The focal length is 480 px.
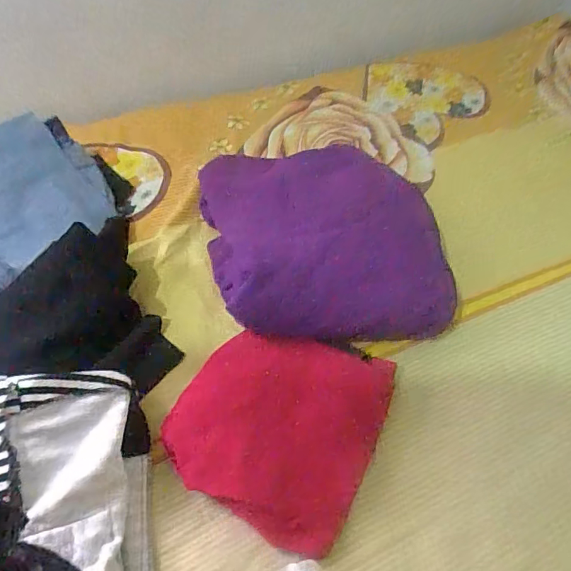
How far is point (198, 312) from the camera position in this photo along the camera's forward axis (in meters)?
0.568

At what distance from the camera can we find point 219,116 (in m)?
0.795

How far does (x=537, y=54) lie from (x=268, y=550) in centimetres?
99.5

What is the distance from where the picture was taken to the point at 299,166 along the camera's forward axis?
2.189 ft

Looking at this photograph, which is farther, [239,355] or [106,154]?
[106,154]

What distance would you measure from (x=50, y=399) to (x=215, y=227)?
305mm

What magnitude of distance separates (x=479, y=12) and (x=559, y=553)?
3.731 ft

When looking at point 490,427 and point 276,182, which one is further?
point 276,182

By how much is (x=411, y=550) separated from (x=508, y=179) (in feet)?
1.997

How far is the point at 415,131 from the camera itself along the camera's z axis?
796mm

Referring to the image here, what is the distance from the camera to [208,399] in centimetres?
46.3

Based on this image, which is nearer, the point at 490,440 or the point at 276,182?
the point at 490,440

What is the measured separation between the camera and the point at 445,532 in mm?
430

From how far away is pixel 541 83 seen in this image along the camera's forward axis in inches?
34.47

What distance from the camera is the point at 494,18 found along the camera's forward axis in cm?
114.0

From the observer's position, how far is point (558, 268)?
2.004 ft

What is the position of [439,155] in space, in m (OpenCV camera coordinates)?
(0.248, -0.209, 0.769)

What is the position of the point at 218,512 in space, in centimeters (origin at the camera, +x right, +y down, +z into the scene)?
(-6.1, 20.5, 43.0)

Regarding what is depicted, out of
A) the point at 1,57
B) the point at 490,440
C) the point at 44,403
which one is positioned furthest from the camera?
the point at 1,57

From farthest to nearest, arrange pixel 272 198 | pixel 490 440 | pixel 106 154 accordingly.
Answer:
1. pixel 106 154
2. pixel 272 198
3. pixel 490 440

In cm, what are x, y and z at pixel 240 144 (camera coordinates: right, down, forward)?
(-7.3, -22.8, 77.6)

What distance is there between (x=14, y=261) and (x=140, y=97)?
0.546 m

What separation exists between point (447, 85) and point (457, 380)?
1.914ft
